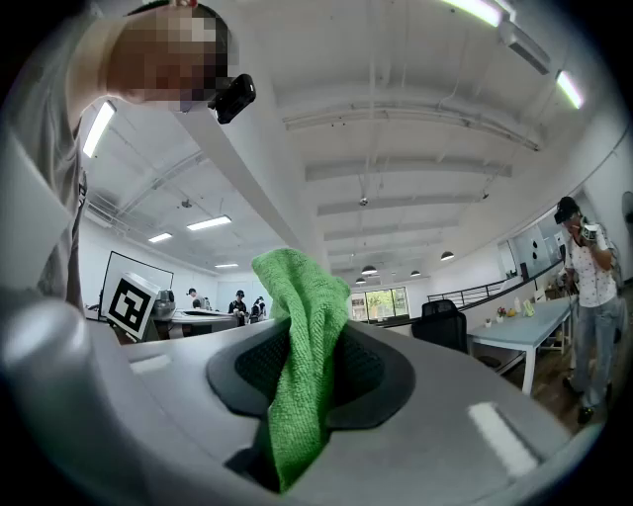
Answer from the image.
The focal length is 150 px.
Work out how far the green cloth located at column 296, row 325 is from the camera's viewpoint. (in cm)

8 centimeters

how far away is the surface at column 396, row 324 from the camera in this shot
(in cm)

119 centimeters

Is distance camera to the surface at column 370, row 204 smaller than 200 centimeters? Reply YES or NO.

NO

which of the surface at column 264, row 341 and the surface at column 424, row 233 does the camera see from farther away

the surface at column 424, row 233

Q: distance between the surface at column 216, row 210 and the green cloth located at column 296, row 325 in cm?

447 centimeters

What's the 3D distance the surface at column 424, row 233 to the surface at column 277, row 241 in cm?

587 centimeters

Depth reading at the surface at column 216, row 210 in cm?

353 centimeters

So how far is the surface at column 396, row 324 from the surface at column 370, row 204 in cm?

350 centimeters

